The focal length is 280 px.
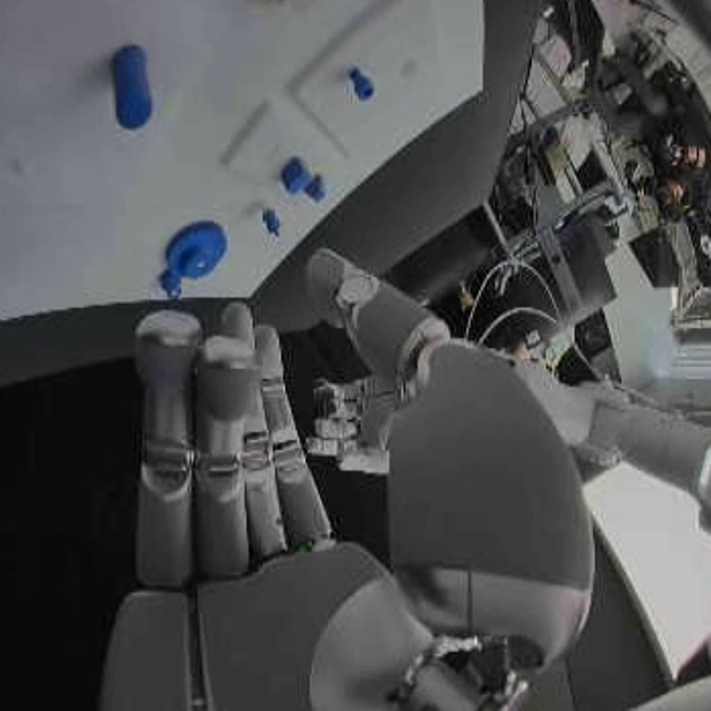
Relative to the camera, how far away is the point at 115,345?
0.27 metres

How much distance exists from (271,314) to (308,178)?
36.3 centimetres

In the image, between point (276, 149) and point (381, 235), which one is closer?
point (276, 149)

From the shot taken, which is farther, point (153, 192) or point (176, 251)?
point (176, 251)

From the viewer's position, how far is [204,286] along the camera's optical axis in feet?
1.00

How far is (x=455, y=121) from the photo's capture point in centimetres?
28.0

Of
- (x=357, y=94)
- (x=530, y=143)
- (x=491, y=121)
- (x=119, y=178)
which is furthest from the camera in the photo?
(x=530, y=143)

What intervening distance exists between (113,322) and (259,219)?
195 millimetres

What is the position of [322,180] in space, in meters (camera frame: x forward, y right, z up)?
(0.267, -0.032, 0.149)

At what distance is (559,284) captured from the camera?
1.02m

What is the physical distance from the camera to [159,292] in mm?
251

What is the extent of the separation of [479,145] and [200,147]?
387mm

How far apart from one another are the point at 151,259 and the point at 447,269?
1311mm

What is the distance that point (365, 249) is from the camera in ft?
1.74

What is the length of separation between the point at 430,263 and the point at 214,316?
1.14 m

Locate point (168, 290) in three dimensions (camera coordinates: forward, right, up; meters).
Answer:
(0.233, -0.187, 0.057)

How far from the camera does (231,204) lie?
0.22 m

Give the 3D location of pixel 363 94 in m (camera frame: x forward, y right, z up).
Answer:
(0.163, 0.008, 0.149)

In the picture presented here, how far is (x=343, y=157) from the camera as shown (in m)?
0.25

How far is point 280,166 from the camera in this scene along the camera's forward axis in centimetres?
21.7

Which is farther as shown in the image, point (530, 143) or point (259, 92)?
point (530, 143)

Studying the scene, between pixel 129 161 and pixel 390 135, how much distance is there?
23.9cm

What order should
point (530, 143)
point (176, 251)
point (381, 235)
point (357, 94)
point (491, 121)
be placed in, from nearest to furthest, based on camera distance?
1. point (357, 94)
2. point (176, 251)
3. point (491, 121)
4. point (381, 235)
5. point (530, 143)
